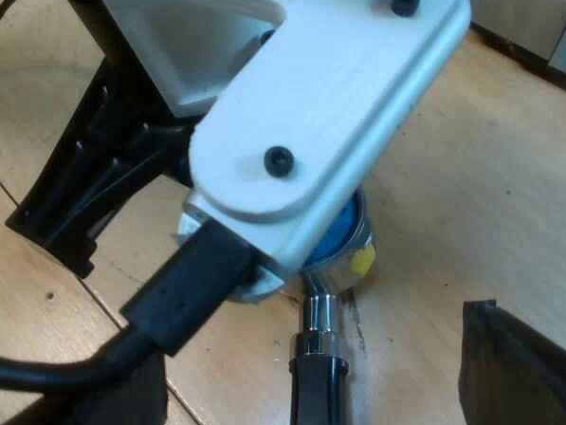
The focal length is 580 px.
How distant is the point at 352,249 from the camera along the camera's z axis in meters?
0.241

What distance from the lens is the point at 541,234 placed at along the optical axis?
274 millimetres

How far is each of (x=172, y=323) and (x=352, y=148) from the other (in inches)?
1.96

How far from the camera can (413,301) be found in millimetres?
269

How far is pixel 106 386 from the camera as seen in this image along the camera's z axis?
0.088m

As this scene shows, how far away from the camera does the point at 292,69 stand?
0.121 m

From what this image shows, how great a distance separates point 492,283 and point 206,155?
0.630 ft

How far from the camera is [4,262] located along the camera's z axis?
1.051 ft

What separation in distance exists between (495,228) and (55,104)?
273mm

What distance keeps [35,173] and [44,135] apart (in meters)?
0.028

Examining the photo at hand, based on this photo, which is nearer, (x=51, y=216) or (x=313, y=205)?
(x=313, y=205)

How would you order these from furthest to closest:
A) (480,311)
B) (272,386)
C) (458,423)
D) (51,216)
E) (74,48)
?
(74,48) > (272,386) > (458,423) > (51,216) > (480,311)

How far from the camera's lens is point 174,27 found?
15.4 cm

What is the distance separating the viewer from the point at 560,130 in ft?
0.979

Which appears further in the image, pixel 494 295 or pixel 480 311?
pixel 494 295

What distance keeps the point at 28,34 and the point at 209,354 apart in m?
0.271

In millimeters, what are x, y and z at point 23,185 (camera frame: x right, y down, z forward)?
(-151, -16, 345)

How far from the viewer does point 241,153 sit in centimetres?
11.6

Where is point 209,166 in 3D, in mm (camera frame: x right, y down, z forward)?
(-15, -9, 116)

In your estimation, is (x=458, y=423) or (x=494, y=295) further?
(x=494, y=295)

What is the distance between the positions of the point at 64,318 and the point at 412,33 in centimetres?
24.1

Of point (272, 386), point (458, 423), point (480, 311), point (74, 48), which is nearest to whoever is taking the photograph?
point (480, 311)

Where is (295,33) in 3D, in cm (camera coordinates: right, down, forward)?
(0.3, -3.8, 12.3)
